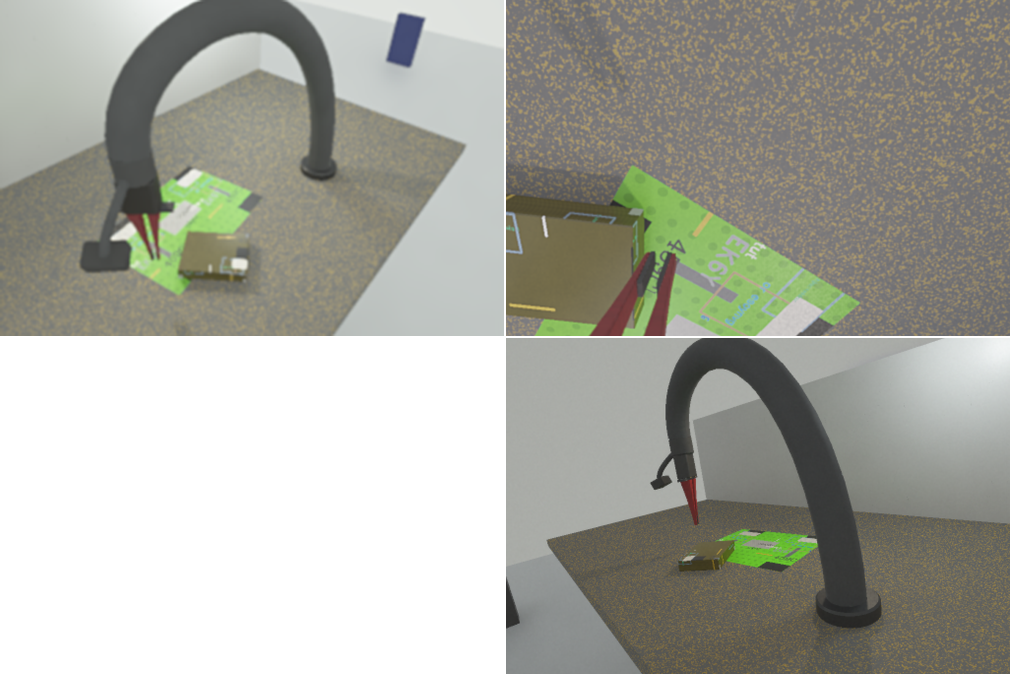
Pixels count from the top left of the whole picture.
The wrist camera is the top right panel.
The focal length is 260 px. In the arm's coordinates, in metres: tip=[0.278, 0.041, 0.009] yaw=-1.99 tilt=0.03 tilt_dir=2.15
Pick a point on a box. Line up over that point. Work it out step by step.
Box: at (547, 255)
Where the gripper would land: (684, 199)
Offset right in the picture: about -0.092 m
Offset up in the picture: about -0.037 m
Picture right, in the arm's axes = (cos(yaw), sin(yaw)) = (cos(-1.99), sin(-1.99)) = (-0.407, -0.913)
Picture up, in the arm's axes = (-sin(yaw), cos(yaw)) = (0.913, -0.407)
Move = offset right * picture right + offset up * picture up = -0.092 * (-0.407, -0.913) + (-0.037) * (0.913, -0.407) = (0.004, 0.099) m
Goal = tip + move = (0.278, 0.041) + (0.004, 0.099) = (0.282, 0.140) m
Distance to move = sqrt(0.004^2 + 0.099^2) = 0.099 m
Already lined up (within 0.02 m)? 0.099 >= 0.02, so no
